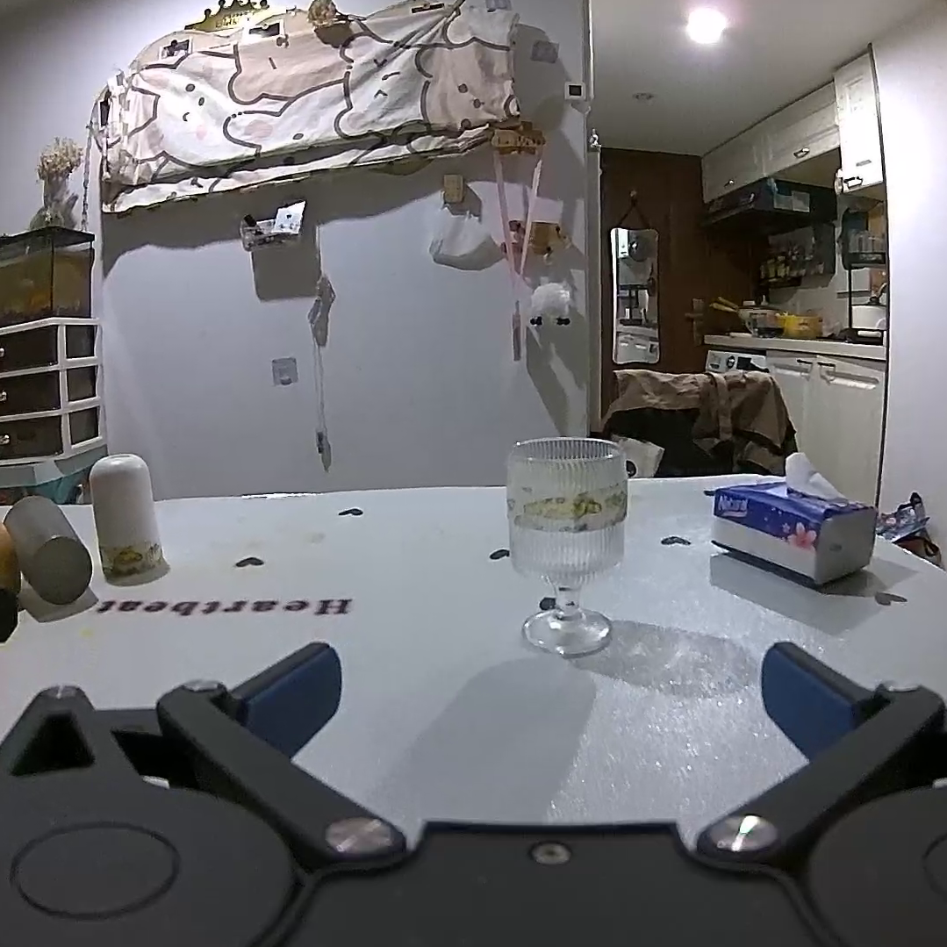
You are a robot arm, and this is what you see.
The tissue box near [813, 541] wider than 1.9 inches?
yes
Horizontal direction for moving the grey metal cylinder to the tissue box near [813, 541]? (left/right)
right
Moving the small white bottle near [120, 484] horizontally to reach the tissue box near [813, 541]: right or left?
right
